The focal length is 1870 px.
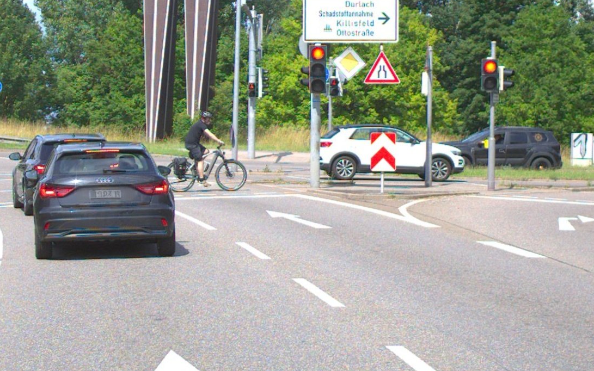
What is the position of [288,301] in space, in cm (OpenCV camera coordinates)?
(-7, 103, 1671)

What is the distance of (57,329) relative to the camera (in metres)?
14.5

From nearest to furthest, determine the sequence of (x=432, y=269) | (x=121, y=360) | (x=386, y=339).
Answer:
(x=121, y=360), (x=386, y=339), (x=432, y=269)

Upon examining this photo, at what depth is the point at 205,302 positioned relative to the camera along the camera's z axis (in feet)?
54.2

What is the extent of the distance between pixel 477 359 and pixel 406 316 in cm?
291

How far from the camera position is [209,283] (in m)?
18.7

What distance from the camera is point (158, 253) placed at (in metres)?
23.0

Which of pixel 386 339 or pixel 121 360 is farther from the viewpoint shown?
pixel 386 339

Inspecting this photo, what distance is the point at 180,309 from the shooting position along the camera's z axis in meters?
16.1

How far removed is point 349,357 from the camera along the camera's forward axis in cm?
1274

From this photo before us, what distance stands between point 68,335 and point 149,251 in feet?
30.4

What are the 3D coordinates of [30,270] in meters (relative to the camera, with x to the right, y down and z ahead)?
(-2.96, 0.93, 20.59)

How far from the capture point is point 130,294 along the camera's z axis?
17.7 m

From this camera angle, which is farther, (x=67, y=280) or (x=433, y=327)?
(x=67, y=280)

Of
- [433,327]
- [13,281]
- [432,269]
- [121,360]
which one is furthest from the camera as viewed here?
[432,269]

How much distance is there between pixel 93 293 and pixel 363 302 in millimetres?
2759

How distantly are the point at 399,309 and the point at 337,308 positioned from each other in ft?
1.76

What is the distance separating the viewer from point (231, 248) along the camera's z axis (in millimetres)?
23702

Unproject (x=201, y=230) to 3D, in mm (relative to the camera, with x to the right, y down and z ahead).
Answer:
(-1400, 667, 27366)

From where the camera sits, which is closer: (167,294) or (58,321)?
(58,321)

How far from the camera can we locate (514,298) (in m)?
17.2

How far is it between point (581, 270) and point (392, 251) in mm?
3230

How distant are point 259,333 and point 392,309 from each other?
6.76 ft
